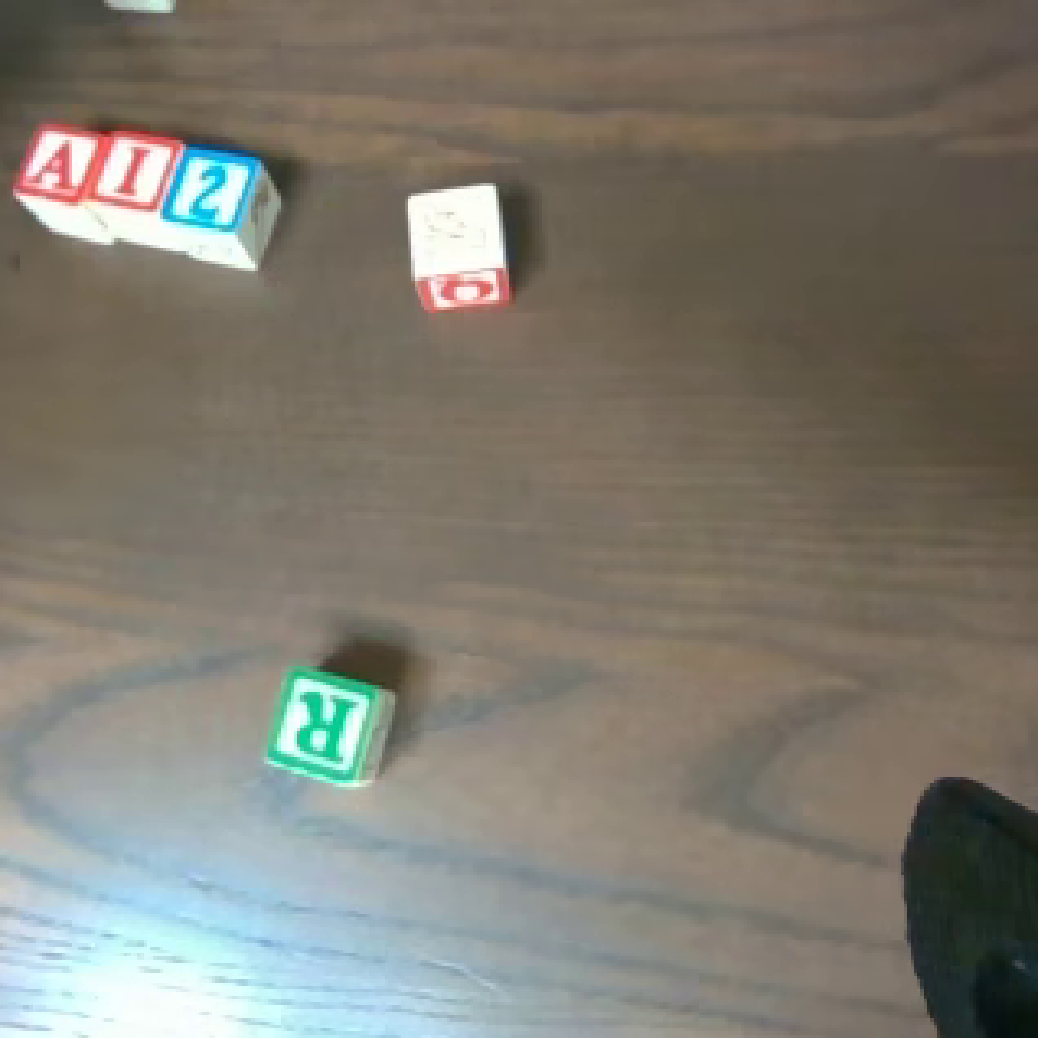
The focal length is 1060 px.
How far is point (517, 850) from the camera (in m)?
0.323
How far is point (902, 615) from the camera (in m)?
0.318
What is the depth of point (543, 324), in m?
0.363
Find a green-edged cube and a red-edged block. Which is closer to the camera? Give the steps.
Green-edged cube: at (331, 729), depth ≈ 31.2 cm
Red-edged block: at (141, 158), depth ≈ 37.5 cm
Comparison: 31.2 < 37.5
Closer: green-edged cube
